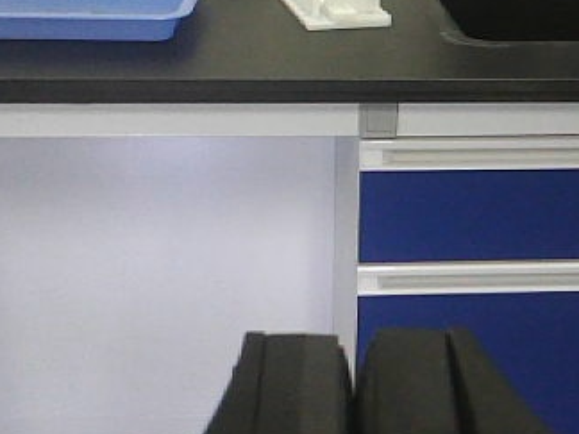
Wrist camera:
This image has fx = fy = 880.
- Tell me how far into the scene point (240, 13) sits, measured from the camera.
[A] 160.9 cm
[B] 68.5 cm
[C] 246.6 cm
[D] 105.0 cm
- D
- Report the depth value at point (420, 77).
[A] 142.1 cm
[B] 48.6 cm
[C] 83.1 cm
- C
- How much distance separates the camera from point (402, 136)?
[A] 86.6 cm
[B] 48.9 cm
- A
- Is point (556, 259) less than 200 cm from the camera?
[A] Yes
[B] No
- A
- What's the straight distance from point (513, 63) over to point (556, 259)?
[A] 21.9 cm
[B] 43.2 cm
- A
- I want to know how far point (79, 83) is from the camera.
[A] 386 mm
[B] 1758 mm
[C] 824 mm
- C
